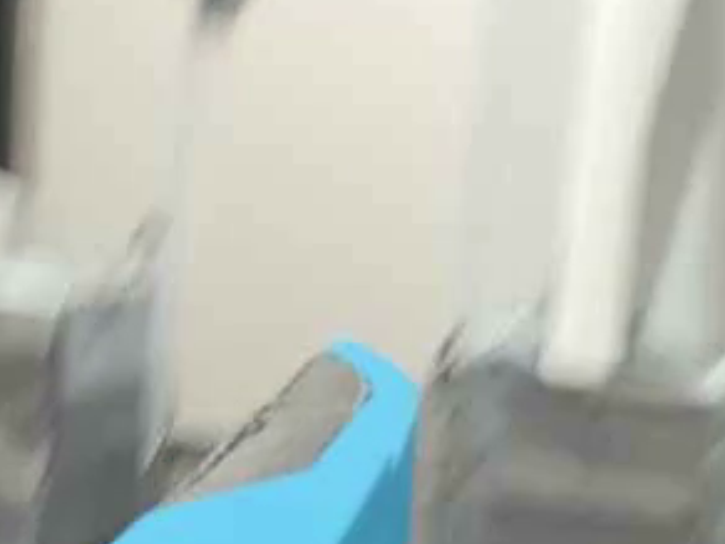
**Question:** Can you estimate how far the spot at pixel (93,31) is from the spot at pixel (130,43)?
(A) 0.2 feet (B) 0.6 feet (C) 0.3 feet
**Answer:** (A)

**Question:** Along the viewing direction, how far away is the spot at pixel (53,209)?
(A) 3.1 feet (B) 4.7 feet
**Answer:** (B)

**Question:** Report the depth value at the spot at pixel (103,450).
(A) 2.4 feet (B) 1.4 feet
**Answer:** (B)

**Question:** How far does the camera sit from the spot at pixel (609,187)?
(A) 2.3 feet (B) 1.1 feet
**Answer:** (B)

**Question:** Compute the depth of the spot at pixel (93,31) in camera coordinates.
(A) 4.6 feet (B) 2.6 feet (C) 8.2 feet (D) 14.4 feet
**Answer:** (A)

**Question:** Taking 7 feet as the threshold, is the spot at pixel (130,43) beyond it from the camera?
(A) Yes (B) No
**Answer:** (B)

